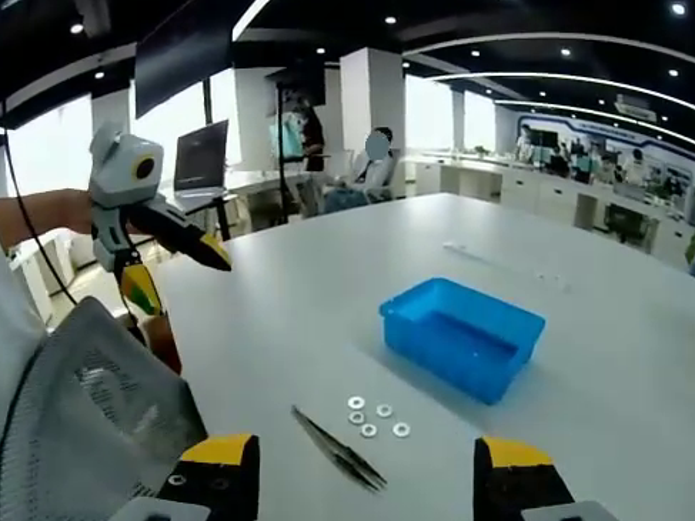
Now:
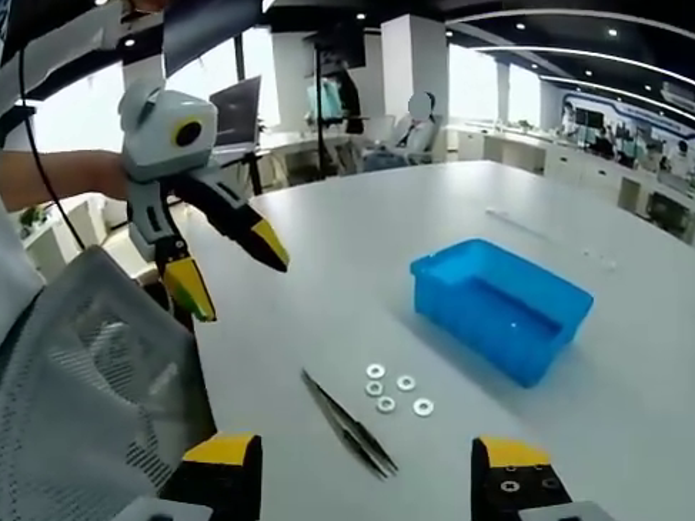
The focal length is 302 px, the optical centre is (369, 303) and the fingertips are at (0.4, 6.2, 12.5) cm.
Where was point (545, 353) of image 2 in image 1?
[505, 373]
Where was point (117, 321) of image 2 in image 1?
[114, 367]
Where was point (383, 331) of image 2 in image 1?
[358, 367]
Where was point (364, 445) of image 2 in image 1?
[355, 465]
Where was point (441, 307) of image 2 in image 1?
[409, 342]
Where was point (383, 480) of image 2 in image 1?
[375, 493]
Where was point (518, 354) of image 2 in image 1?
[480, 377]
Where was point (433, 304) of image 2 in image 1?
[401, 340]
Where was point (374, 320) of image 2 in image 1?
[349, 357]
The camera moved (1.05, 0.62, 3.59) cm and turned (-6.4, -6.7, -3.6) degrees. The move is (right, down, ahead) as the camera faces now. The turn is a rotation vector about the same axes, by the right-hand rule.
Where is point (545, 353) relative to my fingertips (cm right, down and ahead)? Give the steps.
In image 1: (505, 373)
Lens distortion: too large to triangulate
Depth by eye ≈ 20.3 cm
Right of the camera ≈ 13.7 cm
Down from the camera ≈ 3.9 cm
Offset = (right, down, depth) − fingertips = (13.7, 3.9, 20.3) − (0.4, 6.2, 12.5) = (13.3, -2.3, 7.8) cm
Between the fingers? no
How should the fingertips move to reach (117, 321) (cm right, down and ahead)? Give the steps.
In image 1: (114, 367)
Lens distortion: too large to triangulate
Depth by eye ≈ 21.5 cm
Right of the camera ≈ -24.1 cm
Down from the camera ≈ 1.8 cm
Offset = (right, down, depth) − fingertips = (-24.1, 1.8, 21.5) − (0.4, 6.2, 12.5) = (-24.5, -4.4, 9.0) cm
Between the fingers? no
